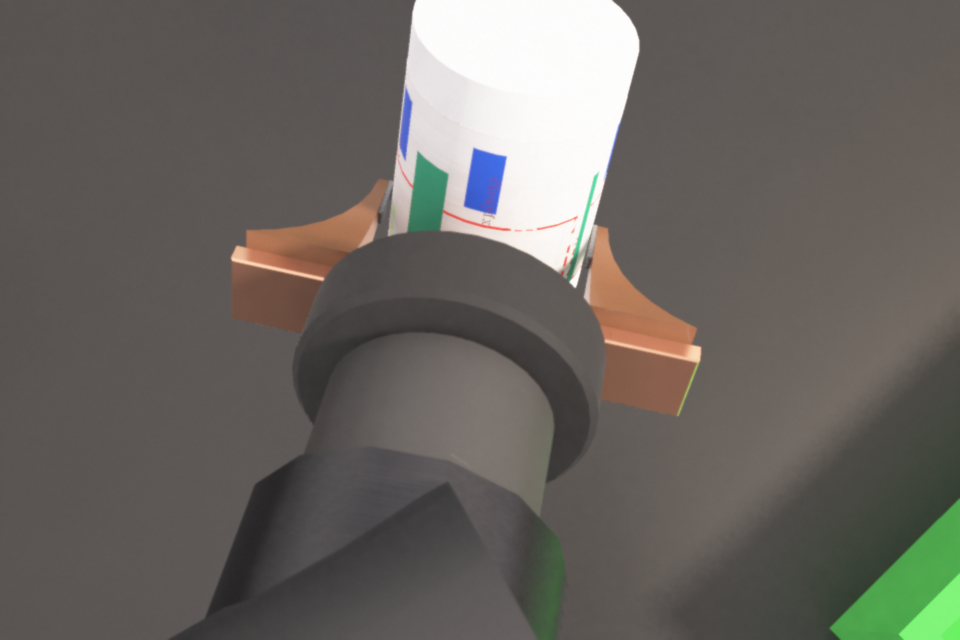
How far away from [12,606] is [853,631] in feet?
1.433

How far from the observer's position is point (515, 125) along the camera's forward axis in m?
0.332

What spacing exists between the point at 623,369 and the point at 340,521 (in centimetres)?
11.5

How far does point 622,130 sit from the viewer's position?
726mm

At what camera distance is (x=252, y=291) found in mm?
351

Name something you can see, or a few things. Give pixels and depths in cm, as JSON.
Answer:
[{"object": "bottle", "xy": [512, 121], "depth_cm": 33.1}]

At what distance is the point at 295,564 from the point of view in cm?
25.6

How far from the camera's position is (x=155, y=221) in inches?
28.32

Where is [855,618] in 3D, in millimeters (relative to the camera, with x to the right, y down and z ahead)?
(189, 150, 636)

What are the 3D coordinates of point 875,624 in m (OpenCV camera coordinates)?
(0.186, 0.143, 0.593)

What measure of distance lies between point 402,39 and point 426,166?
0.405m

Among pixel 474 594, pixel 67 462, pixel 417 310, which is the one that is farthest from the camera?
pixel 67 462

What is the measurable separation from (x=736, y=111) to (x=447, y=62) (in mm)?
430

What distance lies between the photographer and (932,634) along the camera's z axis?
1.793ft

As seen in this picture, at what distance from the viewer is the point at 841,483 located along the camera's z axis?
680mm

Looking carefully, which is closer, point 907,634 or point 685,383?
point 685,383

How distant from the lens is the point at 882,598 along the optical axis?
62.6 cm

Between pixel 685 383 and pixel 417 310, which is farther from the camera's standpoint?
pixel 685 383
